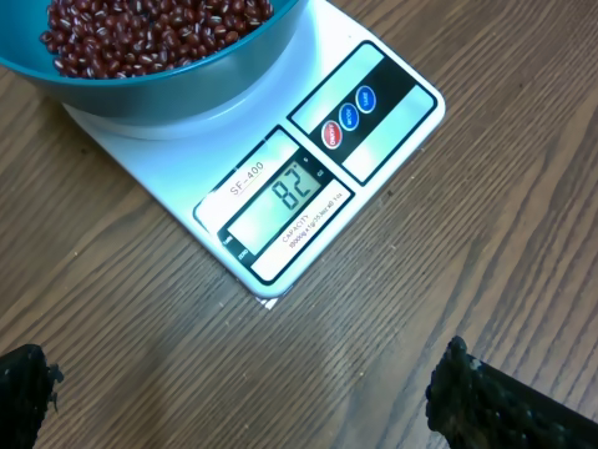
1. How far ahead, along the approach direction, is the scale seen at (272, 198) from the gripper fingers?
0.124 metres
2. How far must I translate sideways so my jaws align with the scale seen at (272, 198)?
right 0.013 metres
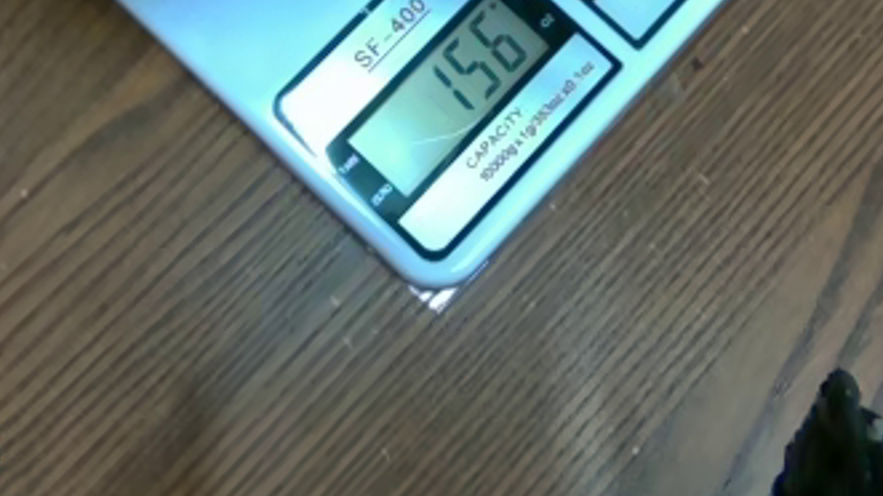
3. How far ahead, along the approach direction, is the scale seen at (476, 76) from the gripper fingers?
0.126 metres
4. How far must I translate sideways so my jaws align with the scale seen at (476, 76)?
right 0.021 metres
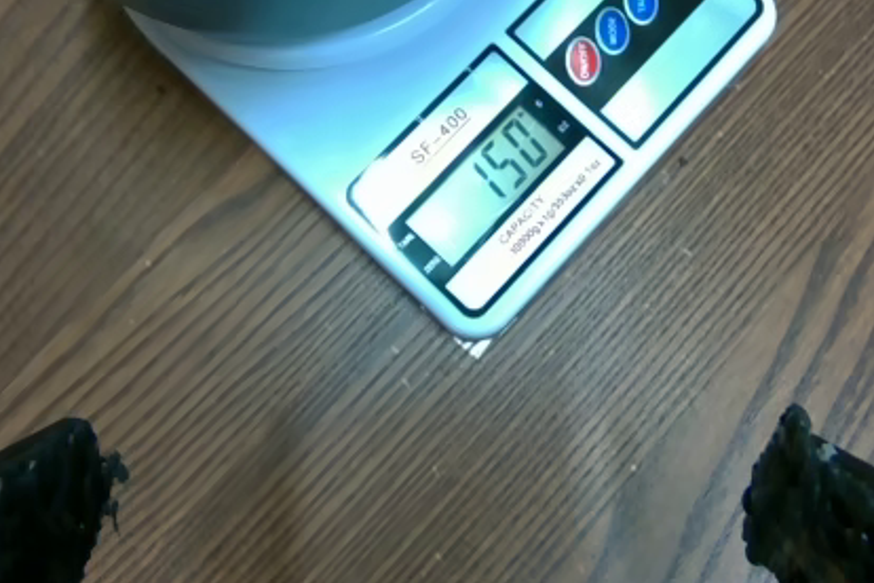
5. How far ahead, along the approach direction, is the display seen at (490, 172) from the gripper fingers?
0.125 metres
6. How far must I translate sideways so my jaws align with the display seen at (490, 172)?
right 0.016 metres
